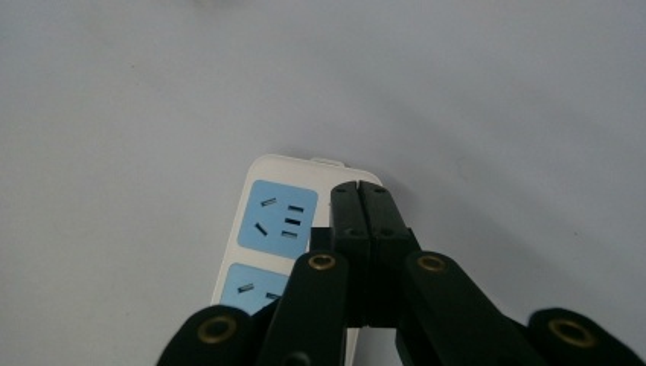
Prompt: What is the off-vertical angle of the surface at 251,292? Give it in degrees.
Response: 88

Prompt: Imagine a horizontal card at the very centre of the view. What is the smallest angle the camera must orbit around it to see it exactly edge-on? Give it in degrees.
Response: 75

